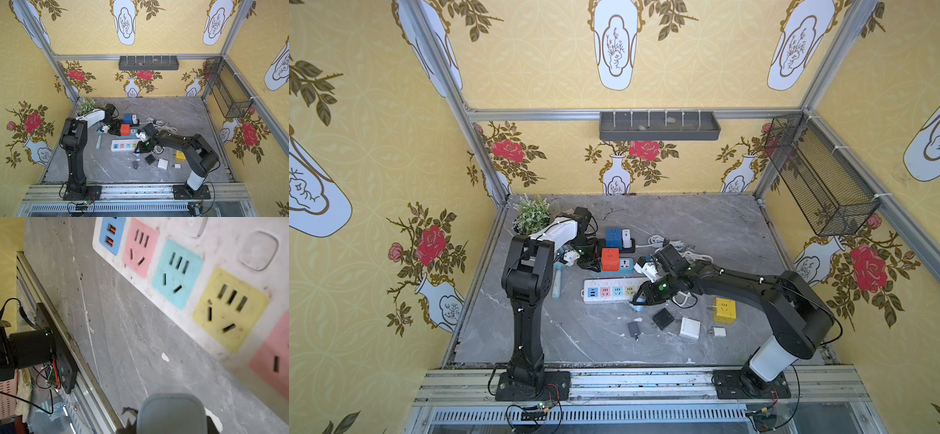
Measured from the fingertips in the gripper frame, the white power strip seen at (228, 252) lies 3.1 cm right, 7.6 cm up and 3.9 cm forward.
